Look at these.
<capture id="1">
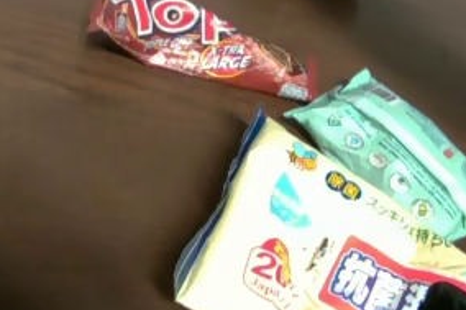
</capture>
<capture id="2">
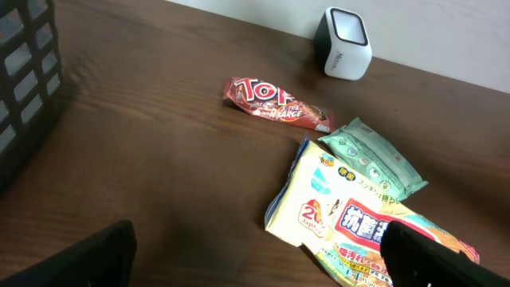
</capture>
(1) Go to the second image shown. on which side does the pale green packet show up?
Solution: right
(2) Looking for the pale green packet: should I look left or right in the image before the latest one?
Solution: right
